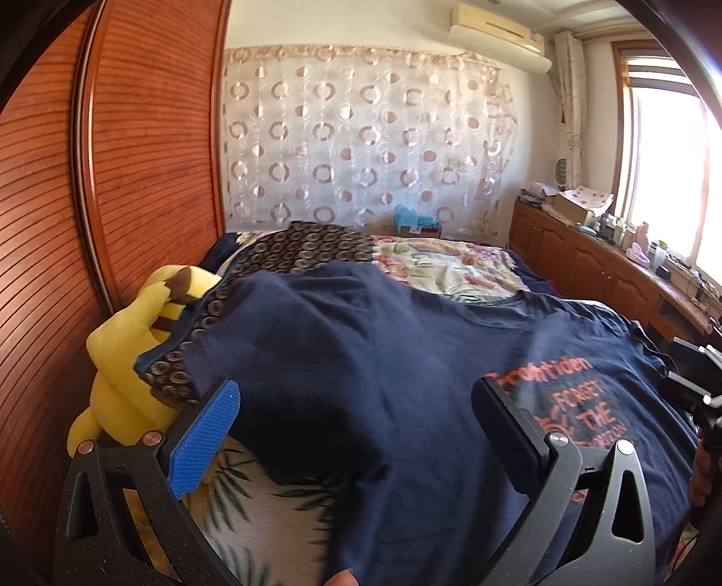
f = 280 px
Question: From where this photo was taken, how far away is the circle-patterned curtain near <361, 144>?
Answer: 169.7 cm

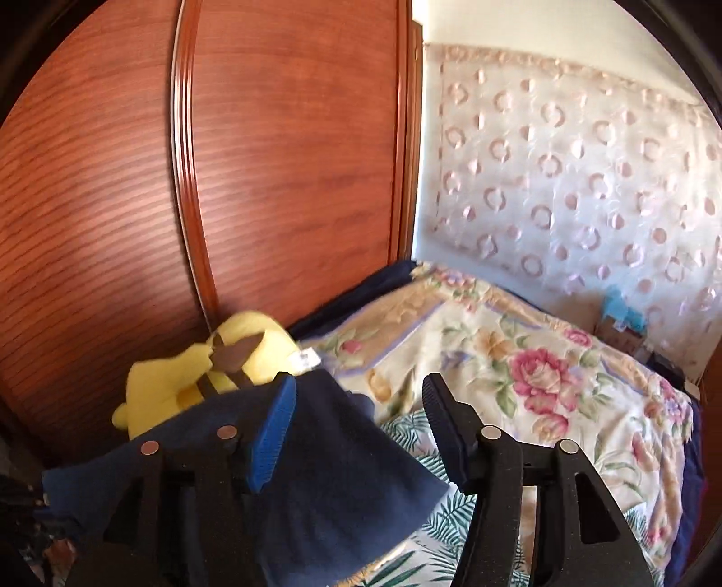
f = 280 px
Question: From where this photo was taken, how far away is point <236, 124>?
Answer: 48.3 cm

